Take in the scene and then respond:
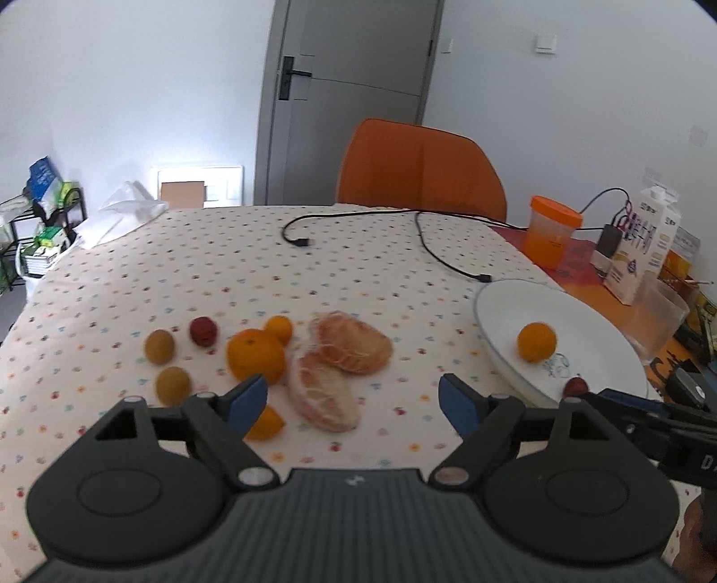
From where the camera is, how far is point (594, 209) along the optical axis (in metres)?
0.79

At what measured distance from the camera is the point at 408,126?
0.78 m

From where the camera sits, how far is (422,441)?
0.21m

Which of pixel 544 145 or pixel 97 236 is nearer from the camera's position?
pixel 97 236

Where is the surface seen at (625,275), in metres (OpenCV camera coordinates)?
(0.485, -0.044, 0.452)

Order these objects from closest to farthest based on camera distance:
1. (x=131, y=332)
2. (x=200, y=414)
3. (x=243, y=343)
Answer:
(x=200, y=414) < (x=243, y=343) < (x=131, y=332)

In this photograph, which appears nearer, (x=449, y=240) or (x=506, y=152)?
(x=449, y=240)

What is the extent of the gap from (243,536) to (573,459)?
6.8 cm

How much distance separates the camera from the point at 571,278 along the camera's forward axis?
0.50 m

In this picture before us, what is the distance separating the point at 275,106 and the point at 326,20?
0.54 m

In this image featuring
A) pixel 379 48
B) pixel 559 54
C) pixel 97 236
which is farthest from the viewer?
pixel 379 48

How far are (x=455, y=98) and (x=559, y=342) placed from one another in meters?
1.48

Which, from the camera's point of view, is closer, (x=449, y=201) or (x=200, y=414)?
(x=200, y=414)

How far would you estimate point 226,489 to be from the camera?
0.182 ft

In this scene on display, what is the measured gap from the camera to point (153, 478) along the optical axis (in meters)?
0.05

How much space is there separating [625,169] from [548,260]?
0.55 meters

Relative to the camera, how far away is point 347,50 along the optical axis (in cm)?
133.5

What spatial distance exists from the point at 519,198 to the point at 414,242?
856mm

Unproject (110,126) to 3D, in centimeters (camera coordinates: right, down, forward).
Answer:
(-123.4, -87.5, 117.1)

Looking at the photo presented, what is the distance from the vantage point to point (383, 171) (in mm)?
749

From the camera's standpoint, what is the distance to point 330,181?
1731mm

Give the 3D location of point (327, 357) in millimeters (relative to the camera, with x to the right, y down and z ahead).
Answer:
(-20, 40, 231)

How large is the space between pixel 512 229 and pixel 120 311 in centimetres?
71.3
